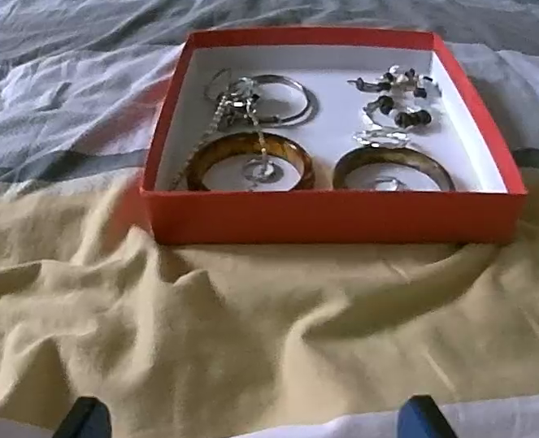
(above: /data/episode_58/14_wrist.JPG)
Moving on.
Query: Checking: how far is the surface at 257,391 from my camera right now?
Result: Roughly 196 mm.
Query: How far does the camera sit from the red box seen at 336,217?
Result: Roughly 248 mm.
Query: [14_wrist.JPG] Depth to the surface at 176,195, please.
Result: Roughly 241 mm.
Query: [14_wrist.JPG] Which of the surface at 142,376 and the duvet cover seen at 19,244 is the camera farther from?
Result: The duvet cover seen at 19,244.
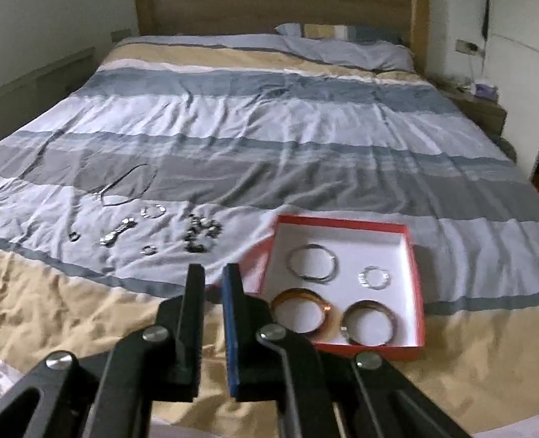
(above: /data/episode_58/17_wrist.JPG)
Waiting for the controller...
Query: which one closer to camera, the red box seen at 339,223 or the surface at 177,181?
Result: The red box seen at 339,223.
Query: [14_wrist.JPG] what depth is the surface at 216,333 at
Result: Roughly 208 mm.
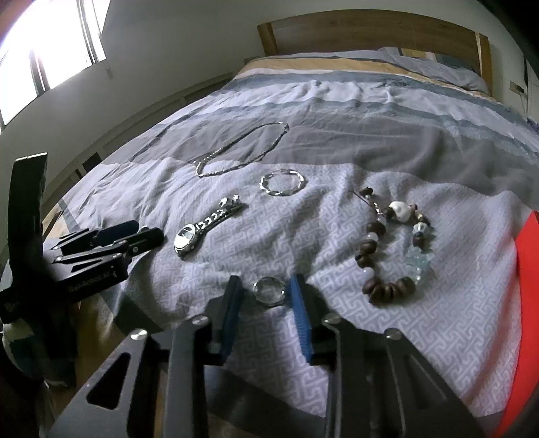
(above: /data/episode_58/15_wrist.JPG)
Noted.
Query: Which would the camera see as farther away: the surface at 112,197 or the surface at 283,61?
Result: The surface at 283,61.
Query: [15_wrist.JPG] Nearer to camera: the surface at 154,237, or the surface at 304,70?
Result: The surface at 154,237.
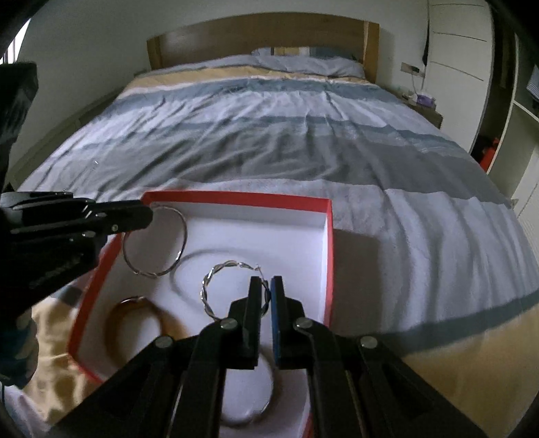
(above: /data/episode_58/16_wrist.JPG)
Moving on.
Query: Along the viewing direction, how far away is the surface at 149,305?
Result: Roughly 157 mm.
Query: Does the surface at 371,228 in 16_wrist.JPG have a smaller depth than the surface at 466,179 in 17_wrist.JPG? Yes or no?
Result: Yes.
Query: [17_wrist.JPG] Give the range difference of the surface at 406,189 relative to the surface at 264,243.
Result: Roughly 112 mm.
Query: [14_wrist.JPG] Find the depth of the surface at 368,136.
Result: Roughly 334 mm.
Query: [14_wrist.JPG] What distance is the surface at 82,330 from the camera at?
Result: Roughly 204 mm.
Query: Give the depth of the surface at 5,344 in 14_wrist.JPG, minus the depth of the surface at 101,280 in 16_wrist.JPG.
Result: 55 mm.
